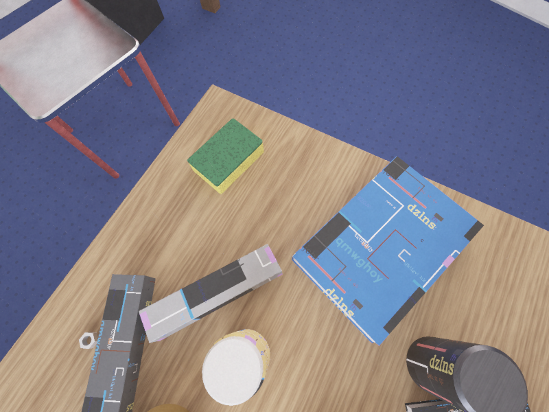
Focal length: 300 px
Input: the sponge at x=226, y=155 further from lens than the spot at pixel x=96, y=370
Output: Yes
Input: what is distance of the book at x=386, y=248 to the camera
Output: 0.407 metres
Input: Tell me if the nut at x=84, y=340 is nearer to the camera than 0.83 metres.
Output: Yes
Input: From the nut at x=84, y=340, how far is the book at x=386, y=248?
Output: 0.432 metres
Input: Tell me which of the spot at pixel x=130, y=276 and the spot at pixel x=414, y=165 is more distant from the lens.
Output: The spot at pixel x=414, y=165
